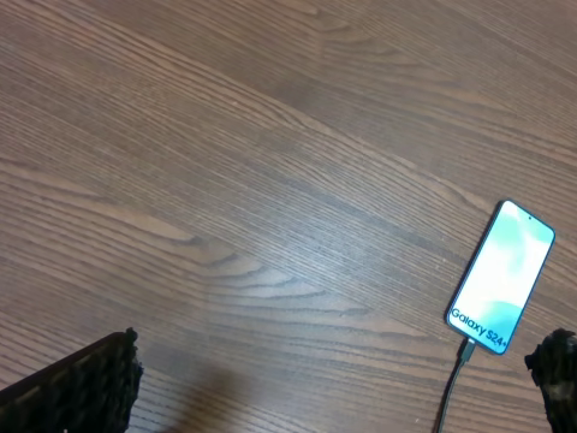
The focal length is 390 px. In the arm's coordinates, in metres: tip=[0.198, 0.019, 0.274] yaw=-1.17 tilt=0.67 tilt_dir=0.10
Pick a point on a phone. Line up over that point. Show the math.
Phone: at (499, 280)
Where the gripper would land: (253, 304)
Error right in the image ≈ 0.260 m
Error up in the image ≈ 0.026 m
Image right, in the arm's axes = (cos(yaw), sin(yaw)) = (cos(-1.17), sin(-1.17)) = (0.390, -0.921)
Image up, in the arm's axes = (-sin(yaw), cos(yaw)) = (0.921, 0.390)
Move = error right × image right + error up × image up = 0.260 × (0.390, -0.921) + 0.026 × (0.921, 0.390) = (0.125, -0.229) m
Goal = tip + move = (0.198, 0.019) + (0.125, -0.229) = (0.323, -0.210) m
Distance to move = √(0.125² + (-0.229)²) = 0.261 m
Lined up already (within 0.02 m)? 0.261 ≥ 0.02, so no
